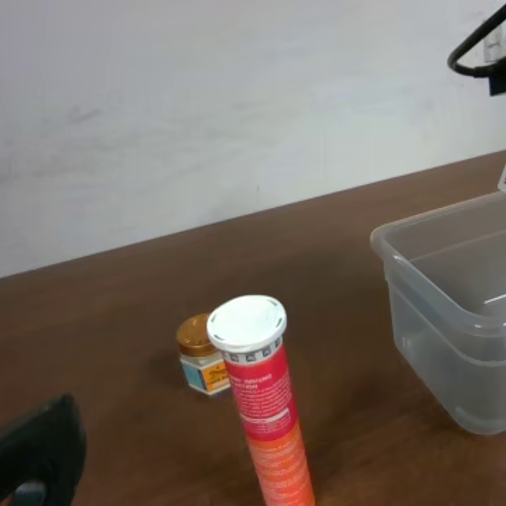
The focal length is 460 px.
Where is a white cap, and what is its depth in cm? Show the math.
Pixel: (248, 321)
Endpoints: (210, 336), (285, 311)
Size in the image = sqrt((285 - 210)**2 + (336 - 311)**2) = 79 px
Actual size ~ 3.1 cm
Distance = focal length * actual size / size in the image = 460 * 3.1 / 79 = 18.1 cm
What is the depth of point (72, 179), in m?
0.55
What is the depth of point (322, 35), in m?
0.58
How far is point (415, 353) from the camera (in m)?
0.33
